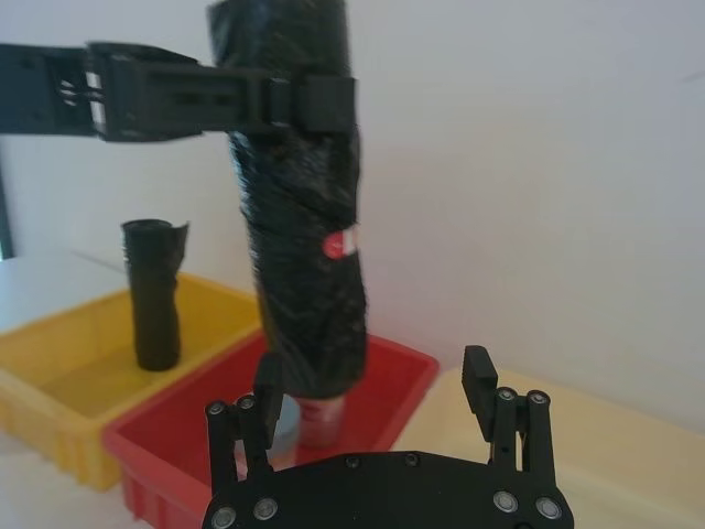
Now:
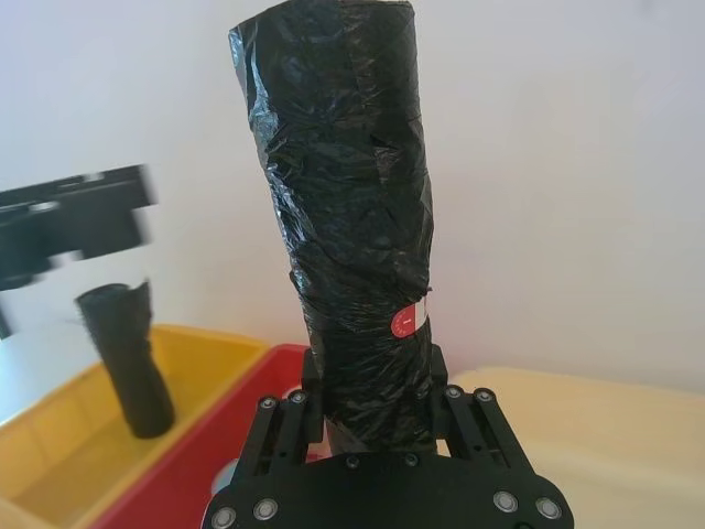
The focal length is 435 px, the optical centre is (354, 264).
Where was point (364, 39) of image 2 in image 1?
moved
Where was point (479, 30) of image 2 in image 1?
[485, 40]
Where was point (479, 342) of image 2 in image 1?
[438, 323]
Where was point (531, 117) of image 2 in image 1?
[516, 125]
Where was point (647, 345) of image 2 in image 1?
[581, 340]
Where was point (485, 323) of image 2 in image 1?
[445, 306]
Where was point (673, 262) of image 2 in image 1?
[613, 269]
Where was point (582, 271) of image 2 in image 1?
[537, 268]
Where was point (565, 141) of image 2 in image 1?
[541, 151]
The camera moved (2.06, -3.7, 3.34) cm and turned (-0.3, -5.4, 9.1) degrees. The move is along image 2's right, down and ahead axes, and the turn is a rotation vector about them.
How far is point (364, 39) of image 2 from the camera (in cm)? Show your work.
Same point in image 1: it moved, so can't triangulate
Depth by eye ≈ 9.7 cm
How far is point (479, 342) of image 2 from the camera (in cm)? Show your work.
Same point in image 1: (438, 323)
Lens distortion: small
Corrected for the turn = (438, 323) rotated by (0.3, 5.4, -9.1) degrees = (490, 304)
Disparity in y = 304 − 342 = -38 px
Pixels from centre = 304 − 264 = 40 px
Depth = (focal length × move down − pixels from centre × move ahead) ÷ disparity = (435 × (-3.7) − 40 × 3.34) ÷ (-38) = (-1609.5 − 133.6) ÷ (-38) = -1743.1 ÷ (-38) = 45.9 cm
